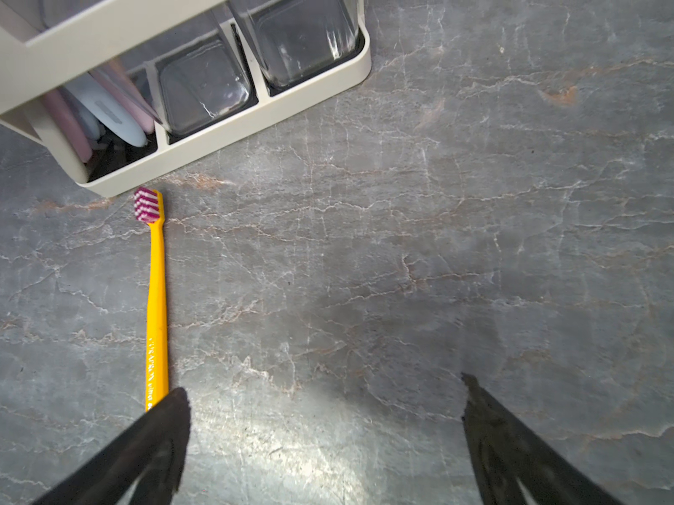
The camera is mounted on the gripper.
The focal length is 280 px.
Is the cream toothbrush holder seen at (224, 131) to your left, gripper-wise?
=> yes
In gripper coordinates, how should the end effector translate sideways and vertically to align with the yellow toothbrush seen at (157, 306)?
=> 0.111 m to the left / 0.028 m down
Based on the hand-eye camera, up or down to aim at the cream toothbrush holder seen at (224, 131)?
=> up
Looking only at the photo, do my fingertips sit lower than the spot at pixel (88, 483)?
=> no
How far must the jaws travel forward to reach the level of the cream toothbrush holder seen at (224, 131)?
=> 0.147 m
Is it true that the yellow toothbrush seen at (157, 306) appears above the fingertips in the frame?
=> yes
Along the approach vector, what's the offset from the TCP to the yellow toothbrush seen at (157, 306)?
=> 0.086 m
